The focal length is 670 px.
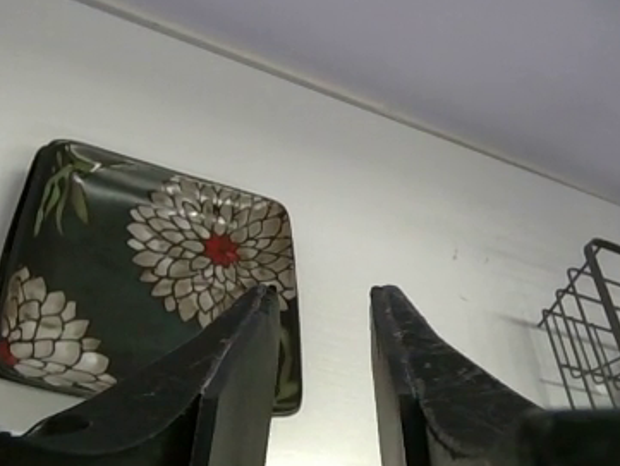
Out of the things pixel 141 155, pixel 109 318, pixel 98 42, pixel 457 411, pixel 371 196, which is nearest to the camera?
pixel 457 411

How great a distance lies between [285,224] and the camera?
530mm

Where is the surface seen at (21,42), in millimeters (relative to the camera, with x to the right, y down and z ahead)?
(-242, -160, 572)

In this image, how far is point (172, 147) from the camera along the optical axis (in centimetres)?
58.0

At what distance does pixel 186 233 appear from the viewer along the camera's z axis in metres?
0.500

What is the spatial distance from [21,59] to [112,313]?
0.257 metres

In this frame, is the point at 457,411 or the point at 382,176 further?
the point at 382,176

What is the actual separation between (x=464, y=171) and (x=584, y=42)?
0.666 feet

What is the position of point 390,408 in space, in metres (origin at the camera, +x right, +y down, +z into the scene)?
(0.011, 0.023, 0.088)

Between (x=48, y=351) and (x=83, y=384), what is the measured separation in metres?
0.028

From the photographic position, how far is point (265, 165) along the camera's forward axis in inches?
24.55

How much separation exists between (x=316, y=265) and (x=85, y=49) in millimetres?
284

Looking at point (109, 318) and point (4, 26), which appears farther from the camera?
point (4, 26)

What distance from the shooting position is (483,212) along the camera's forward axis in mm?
754

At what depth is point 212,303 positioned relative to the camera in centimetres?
47.4

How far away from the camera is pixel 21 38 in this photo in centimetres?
57.6

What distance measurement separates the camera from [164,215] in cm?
49.7

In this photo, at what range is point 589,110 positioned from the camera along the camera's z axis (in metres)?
0.837

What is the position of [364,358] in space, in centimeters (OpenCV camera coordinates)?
(4.4, 9.9, 53.4)

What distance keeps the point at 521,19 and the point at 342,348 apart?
17.28 inches

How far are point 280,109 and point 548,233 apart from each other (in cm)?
35.6

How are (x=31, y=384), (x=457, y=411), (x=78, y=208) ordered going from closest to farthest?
(x=457, y=411) < (x=31, y=384) < (x=78, y=208)

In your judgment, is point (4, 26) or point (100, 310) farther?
point (4, 26)
